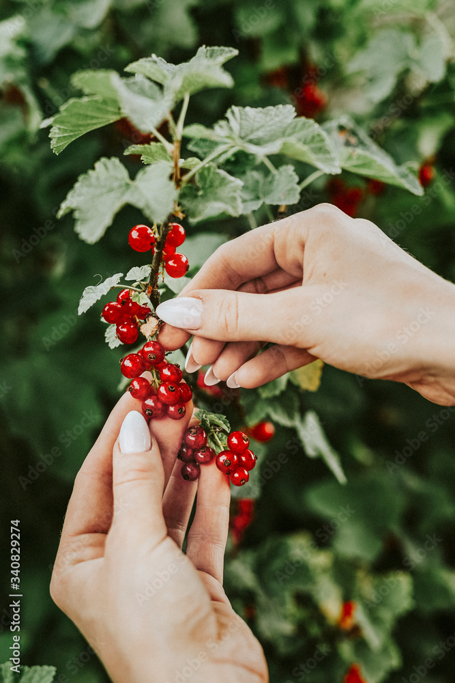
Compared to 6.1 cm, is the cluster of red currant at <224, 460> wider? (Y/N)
N.
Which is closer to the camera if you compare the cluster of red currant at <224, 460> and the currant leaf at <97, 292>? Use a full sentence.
Between the cluster of red currant at <224, 460> and the currant leaf at <97, 292>, the lens is nearest to the currant leaf.
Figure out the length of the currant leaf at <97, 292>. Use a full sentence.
The maximum extent of the currant leaf at <97, 292> is roughly 2 cm.
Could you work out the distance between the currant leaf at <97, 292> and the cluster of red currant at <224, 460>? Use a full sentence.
The direct distance between the currant leaf at <97, 292> and the cluster of red currant at <224, 460> works out to 9 cm.
